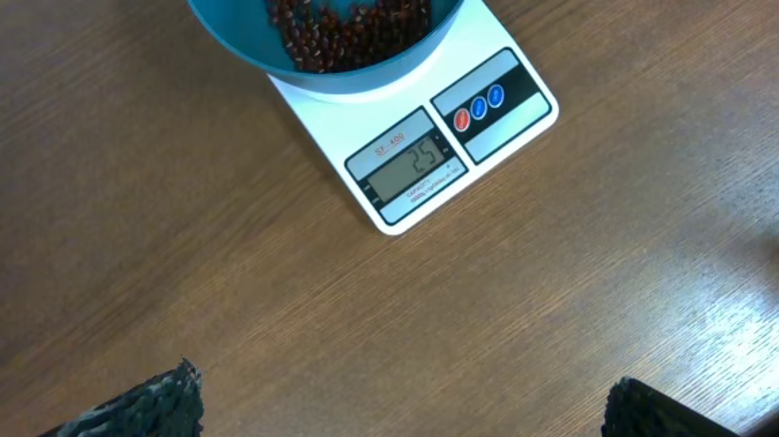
What distance is the display located at <409, 170> from the robot's fingertips (centimetres)? Reply in plain English.
The Euclidean distance from the gripper fingertips to the display located at <409, 170> is 22.2 centimetres.
